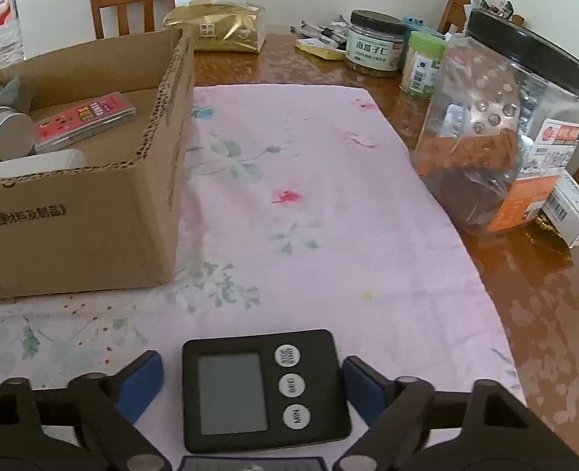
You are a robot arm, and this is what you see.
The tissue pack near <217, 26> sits 0.411m from the camera.
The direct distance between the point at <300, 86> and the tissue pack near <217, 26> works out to 0.162m.
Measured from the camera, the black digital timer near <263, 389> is 0.136m away.
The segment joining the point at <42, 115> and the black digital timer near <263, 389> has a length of 0.334m.
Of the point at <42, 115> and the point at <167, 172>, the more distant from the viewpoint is the point at <42, 115>.
